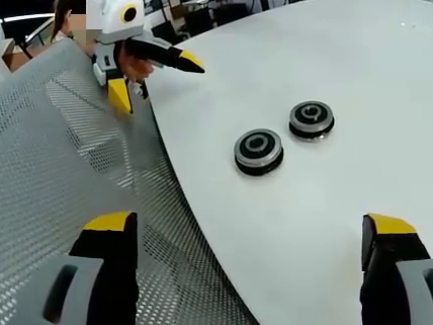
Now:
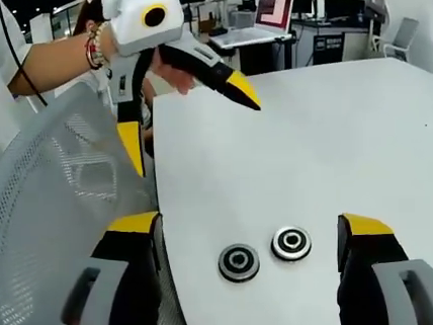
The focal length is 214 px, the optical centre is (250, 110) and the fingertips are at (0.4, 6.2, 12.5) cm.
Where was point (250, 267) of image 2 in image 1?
[272, 149]
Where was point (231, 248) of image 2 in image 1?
[245, 136]
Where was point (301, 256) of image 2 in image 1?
[325, 129]
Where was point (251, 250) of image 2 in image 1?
[269, 132]
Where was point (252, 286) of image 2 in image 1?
[277, 176]
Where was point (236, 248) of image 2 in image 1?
[251, 134]
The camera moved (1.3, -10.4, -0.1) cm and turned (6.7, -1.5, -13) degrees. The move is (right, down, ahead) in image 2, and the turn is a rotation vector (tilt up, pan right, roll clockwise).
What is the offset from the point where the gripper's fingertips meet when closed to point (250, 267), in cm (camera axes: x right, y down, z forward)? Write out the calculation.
Match in image 1: (272, 149)
Lens distortion: too large to triangulate
Depth ≈ 17.5 cm
Right of the camera ≈ 0.0 cm
Down from the camera ≈ 16.0 cm
Offset = (right, down, depth) - fingertips = (0.0, 16.0, 17.5) - (0.4, 6.2, 12.5) = (-0.4, 9.8, 5.0) cm
Between the fingers? no
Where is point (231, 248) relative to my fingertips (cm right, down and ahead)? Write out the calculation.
Match in image 1: (245, 136)
Lens distortion: too large to triangulate
Depth ≈ 19.8 cm
Right of the camera ≈ -2.1 cm
Down from the camera ≈ 15.1 cm
Offset = (right, down, depth) - fingertips = (-2.1, 15.1, 19.8) - (0.4, 6.2, 12.5) = (-2.5, 8.9, 7.3) cm
Between the fingers? no
